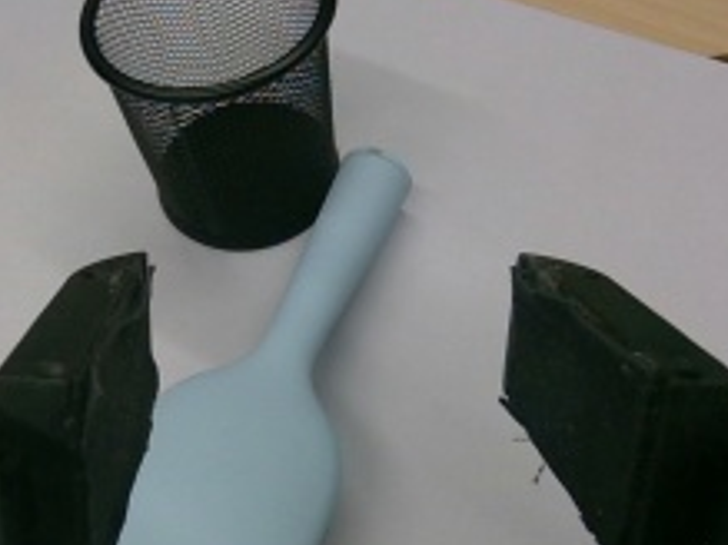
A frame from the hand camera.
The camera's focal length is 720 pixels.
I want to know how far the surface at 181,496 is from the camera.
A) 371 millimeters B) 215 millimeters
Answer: B)
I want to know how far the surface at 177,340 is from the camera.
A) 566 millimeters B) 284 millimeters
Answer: B)
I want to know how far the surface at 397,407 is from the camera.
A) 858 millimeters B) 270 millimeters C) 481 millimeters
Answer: B)
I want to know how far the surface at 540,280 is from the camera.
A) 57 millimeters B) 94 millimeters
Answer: B)
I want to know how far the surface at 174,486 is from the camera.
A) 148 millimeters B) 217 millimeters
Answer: B)
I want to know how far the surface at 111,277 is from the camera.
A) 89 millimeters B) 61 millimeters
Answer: A)
